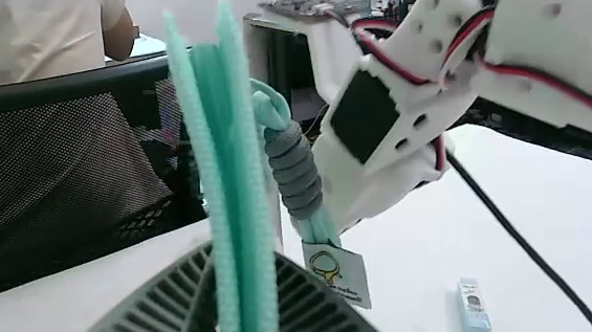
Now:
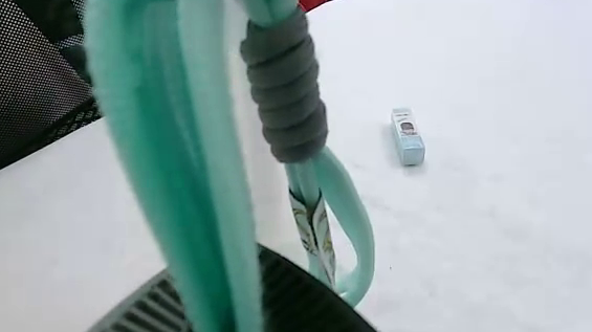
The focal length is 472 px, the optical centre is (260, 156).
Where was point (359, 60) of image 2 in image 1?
[427, 214]
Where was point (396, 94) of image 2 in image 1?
[463, 259]
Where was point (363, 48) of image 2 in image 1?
[431, 202]
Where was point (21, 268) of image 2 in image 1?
out of view
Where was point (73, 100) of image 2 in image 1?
[148, 196]
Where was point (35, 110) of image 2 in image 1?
[111, 201]
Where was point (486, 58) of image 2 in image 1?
[556, 237]
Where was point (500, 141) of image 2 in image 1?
out of view
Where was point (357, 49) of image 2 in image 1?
[425, 202]
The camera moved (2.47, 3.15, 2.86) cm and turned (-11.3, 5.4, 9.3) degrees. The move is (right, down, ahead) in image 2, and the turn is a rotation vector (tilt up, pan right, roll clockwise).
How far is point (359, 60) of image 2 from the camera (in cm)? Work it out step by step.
Same point in image 1: (427, 214)
Lens distortion: small
With the camera's turn undone = (427, 214) rotated by (11.3, -5.4, -9.3) degrees = (378, 97)
Disparity in y = 97 - 60 = 37 px
Pixels from centre = 97 - 156 = -59 px
Depth = (focal length * move down - pixels from centre * move ahead) / disparity = (472 * 3.15 - (-59) * 2.86) / 37 = (1486.8 - (-168.74)) / 37 = 1655.54 / 37 = 44.7 cm
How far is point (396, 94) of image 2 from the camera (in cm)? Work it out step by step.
Same point in image 1: (463, 259)
Lens distortion: small
With the camera's turn undone = (463, 259) rotated by (11.3, -5.4, -9.3) degrees = (415, 134)
Disparity in y = 134 - 94 = 40 px
Pixels from centre = 134 - 156 = -22 px
Depth = (focal length * move down - pixels from centre * move ahead) / disparity = (472 * 3.15 - (-22) * 2.86) / 40 = (1486.8 - (-62.92)) / 40 = 1549.72 / 40 = 38.7 cm
